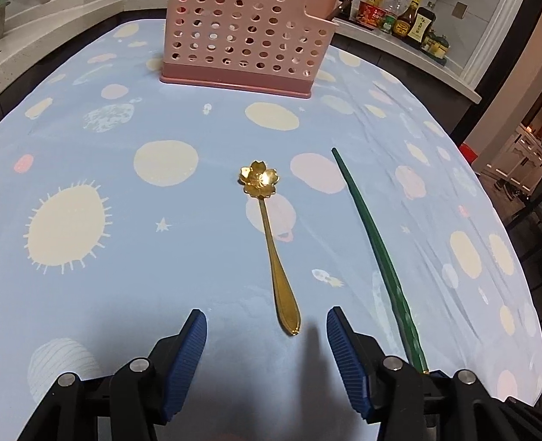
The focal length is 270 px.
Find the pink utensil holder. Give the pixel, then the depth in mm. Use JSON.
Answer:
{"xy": [248, 41], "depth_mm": 238}

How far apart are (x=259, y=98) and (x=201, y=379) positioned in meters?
0.269

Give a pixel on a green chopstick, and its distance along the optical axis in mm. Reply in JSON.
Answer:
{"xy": [377, 248], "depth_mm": 183}

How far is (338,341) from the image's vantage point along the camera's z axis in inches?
3.88

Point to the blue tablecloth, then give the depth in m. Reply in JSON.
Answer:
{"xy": [92, 308], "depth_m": 0.111}

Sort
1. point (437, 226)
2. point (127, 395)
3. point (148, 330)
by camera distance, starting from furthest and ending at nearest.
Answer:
point (437, 226), point (148, 330), point (127, 395)

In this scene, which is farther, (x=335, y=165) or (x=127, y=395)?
(x=335, y=165)

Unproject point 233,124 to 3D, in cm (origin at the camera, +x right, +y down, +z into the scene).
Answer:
(-3.3, -8.8, 22.9)

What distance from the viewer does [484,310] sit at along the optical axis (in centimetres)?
17.8

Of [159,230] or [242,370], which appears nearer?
[242,370]

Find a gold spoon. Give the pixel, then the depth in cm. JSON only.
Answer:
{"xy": [271, 248], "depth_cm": 16.1}

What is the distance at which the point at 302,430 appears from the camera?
0.100 meters

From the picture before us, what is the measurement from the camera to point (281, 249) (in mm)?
163

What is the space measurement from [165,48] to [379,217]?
10.95 inches

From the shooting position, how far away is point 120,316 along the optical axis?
0.372 ft

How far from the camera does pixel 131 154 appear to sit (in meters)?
0.180

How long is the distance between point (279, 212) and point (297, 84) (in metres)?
0.196

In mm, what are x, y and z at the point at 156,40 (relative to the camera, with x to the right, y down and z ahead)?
(-189, -309, 342)

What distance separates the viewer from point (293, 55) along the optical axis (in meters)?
0.258

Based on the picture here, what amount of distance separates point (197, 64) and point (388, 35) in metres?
1.089

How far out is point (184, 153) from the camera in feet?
0.631
